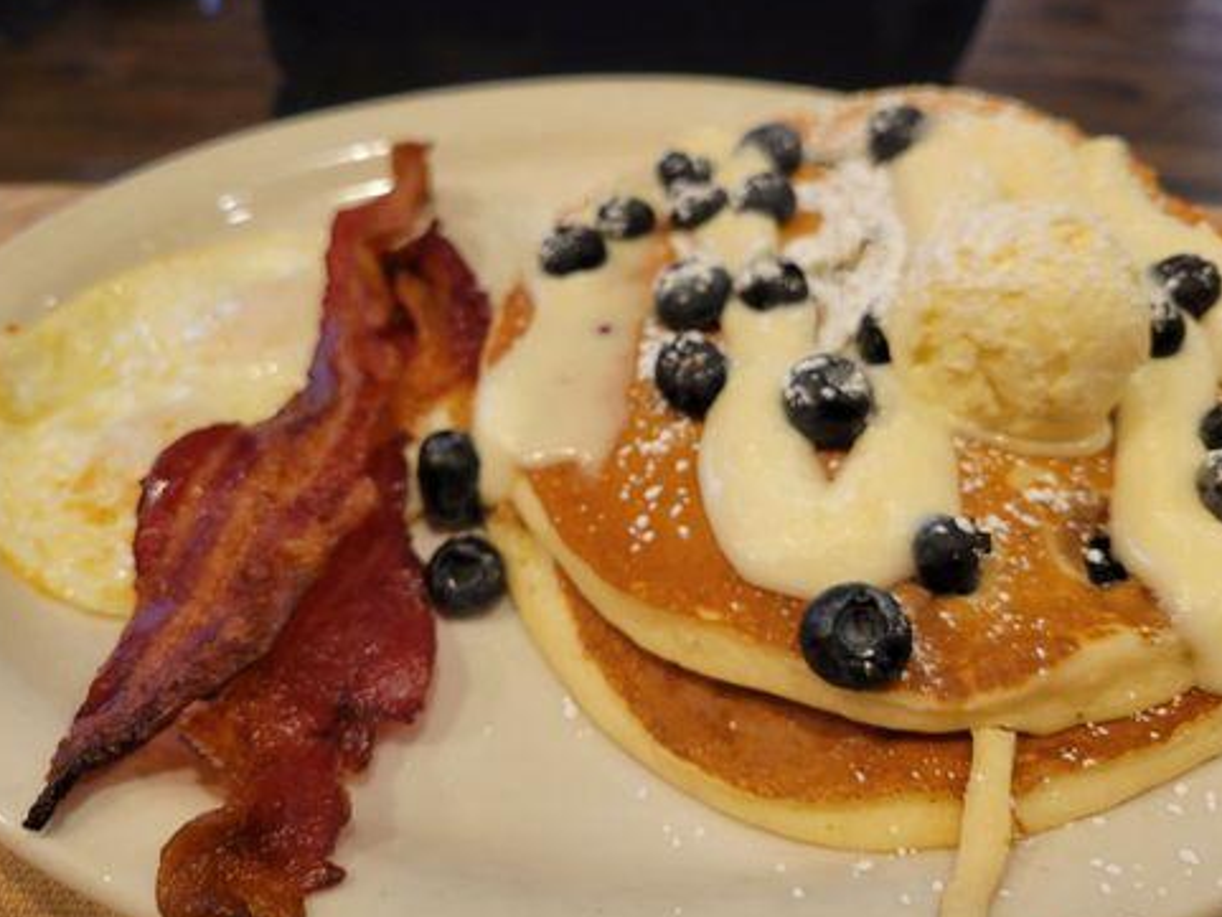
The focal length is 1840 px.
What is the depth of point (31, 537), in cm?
33.8
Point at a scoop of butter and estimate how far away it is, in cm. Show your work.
Pixel: (1022, 323)
Endpoints: (915, 260), (1124, 384)
Size in pixels = sqrt((1124 - 915)^2 + (384 - 260)^2) = 243 px
Physical size ≈ 4.0 cm
Depth = focal length * physical size / size in pixels = 1840 * 4.0 / 243 = 30.3 cm
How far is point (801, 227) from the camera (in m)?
0.364
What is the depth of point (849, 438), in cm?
30.8
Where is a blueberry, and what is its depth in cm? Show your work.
Pixel: (857, 636)
Endpoints: (801, 621), (908, 651)
Size in pixels = sqrt((908 - 801)^2 + (651 - 621)^2) = 111 px
Physical size ≈ 1.7 cm
Depth = focal length * physical size / size in pixels = 1840 * 1.7 / 111 = 28.2 cm
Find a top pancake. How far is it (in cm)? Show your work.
Pixel: (956, 638)
Endpoints: (522, 486), (1185, 654)
Size in pixels = sqrt((1185 - 522)^2 + (654 - 486)^2) = 684 px
Physical size ≈ 11.0 cm
Depth = focal length * physical size / size in pixels = 1840 * 11.0 / 684 = 29.6 cm
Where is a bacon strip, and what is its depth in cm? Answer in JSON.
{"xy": [326, 669], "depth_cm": 31.5}
